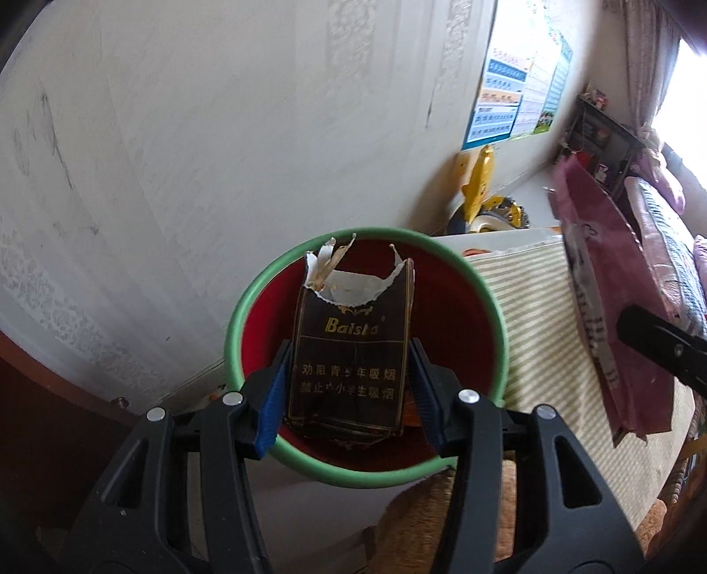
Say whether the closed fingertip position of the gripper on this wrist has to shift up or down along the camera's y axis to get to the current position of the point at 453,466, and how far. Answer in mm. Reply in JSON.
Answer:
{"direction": "down", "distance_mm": 112}

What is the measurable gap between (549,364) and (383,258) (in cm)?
22.6

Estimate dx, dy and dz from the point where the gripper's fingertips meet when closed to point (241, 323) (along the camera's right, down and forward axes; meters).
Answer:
(-0.092, 0.004, 0.082)

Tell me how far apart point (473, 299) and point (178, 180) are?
35.2cm

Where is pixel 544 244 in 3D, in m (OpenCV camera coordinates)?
(0.304, -0.052, 0.349)

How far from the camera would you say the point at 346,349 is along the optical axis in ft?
0.330

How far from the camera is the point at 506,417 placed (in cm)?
6.7

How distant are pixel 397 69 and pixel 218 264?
16.75 inches

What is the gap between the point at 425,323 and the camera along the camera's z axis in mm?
313

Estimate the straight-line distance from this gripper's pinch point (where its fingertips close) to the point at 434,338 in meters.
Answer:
0.203

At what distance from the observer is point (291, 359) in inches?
3.94

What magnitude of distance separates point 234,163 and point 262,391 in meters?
0.308

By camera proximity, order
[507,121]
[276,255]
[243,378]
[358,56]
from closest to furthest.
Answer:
[243,378] < [358,56] < [276,255] < [507,121]

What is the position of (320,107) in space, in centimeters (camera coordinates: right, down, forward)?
(-4.3, -23.4, 32.0)

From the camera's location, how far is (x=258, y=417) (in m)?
0.069

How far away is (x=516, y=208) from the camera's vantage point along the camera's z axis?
0.802 metres

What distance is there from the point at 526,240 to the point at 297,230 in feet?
1.238

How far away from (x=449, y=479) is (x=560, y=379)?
171mm

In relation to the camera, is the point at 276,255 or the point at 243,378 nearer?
the point at 243,378

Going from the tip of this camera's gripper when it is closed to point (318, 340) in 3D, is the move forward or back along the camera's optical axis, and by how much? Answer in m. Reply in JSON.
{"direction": "back", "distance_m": 0.029}

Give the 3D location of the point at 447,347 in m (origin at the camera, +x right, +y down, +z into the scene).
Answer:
(0.106, 0.078, 0.283)

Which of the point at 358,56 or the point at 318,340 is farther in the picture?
the point at 358,56

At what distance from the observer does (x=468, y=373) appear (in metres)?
0.236

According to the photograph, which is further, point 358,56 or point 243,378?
point 358,56

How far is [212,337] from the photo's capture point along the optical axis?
1.594 ft

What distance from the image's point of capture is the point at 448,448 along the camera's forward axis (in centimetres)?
6.2

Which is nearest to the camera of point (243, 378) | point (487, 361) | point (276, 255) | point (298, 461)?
point (298, 461)
